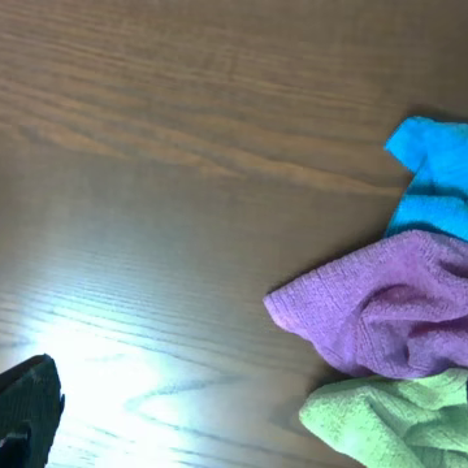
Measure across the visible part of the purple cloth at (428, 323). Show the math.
Physical span ≈ 11.3 cm
Endpoints: (428, 233), (428, 375)
Span in pixels = 375 - 233 = 142 px
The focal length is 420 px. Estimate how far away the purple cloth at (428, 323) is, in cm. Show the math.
Distance = focal length * physical span / span in pixels = 420 * 11.3 / 142 = 33.4 cm
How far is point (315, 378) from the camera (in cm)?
39.3
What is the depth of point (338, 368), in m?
0.376
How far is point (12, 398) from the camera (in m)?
0.078
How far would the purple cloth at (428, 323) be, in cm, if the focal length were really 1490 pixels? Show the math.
Distance = focal length * physical span / span in pixels = 1490 * 11.3 / 142 = 118.6 cm
